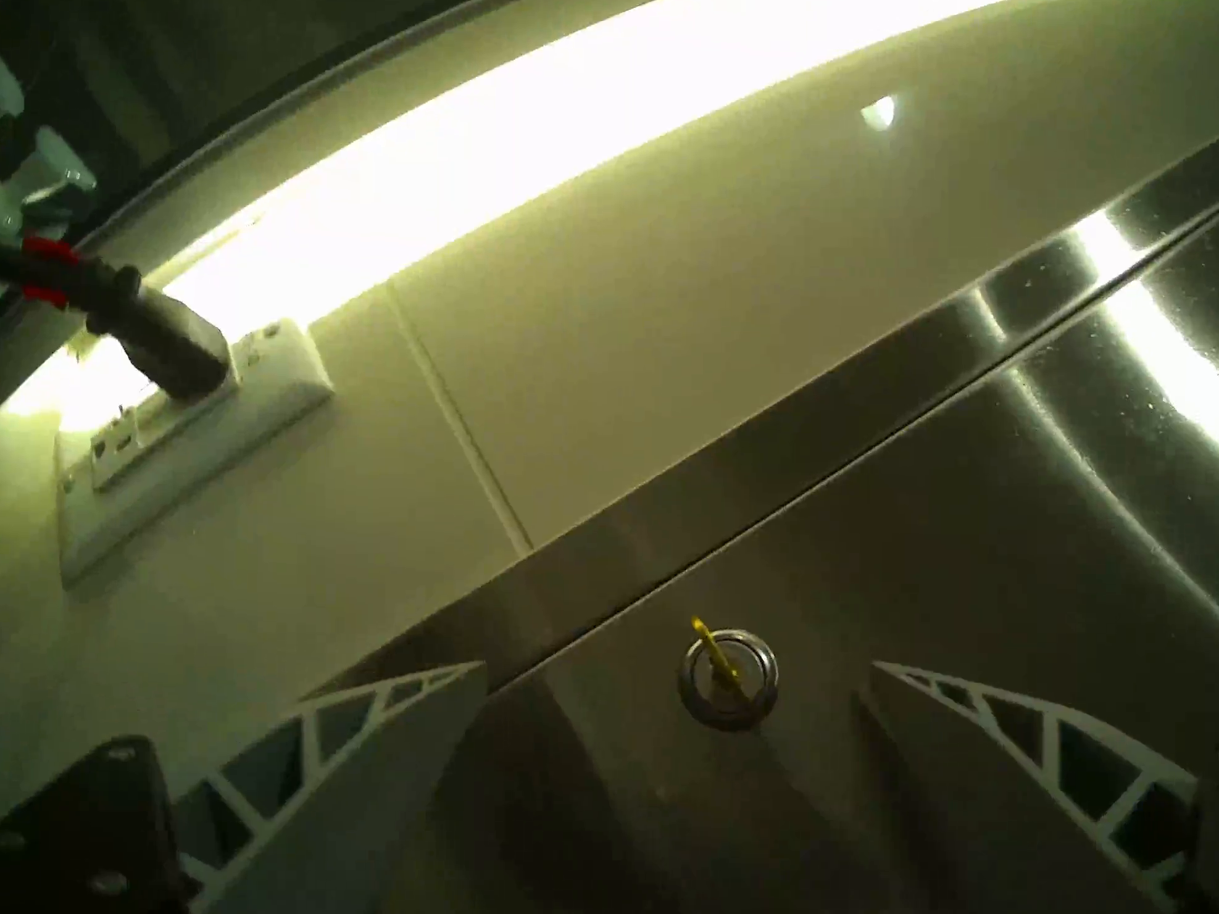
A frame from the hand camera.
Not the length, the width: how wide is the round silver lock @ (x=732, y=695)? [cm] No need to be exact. About 2 centimeters
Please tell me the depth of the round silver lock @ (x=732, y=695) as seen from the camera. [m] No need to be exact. About 0.13 meters
